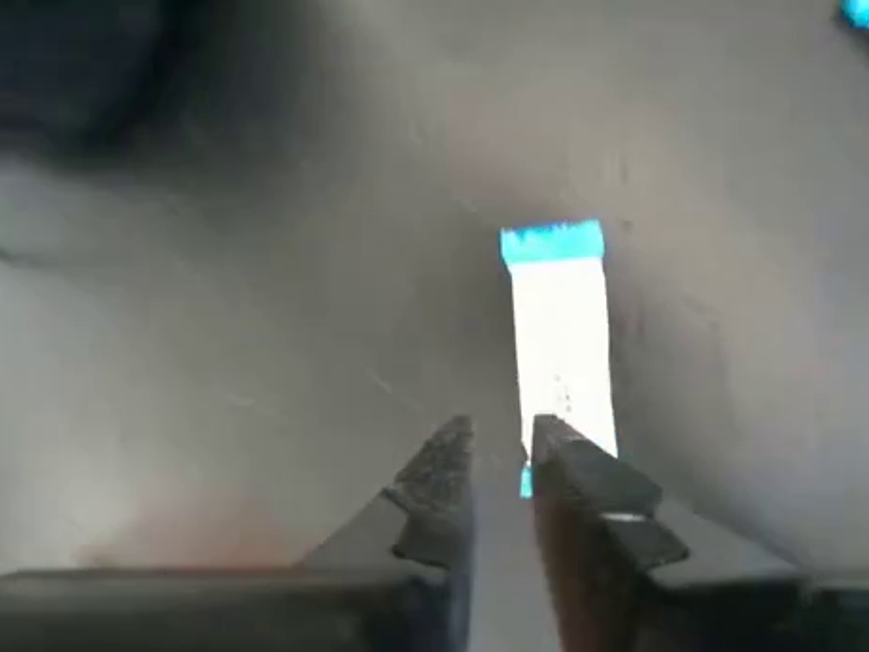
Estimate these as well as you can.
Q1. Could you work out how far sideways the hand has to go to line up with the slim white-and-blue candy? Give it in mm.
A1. 24 mm right, roughly.

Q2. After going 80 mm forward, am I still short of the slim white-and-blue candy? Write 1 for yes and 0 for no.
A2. 1

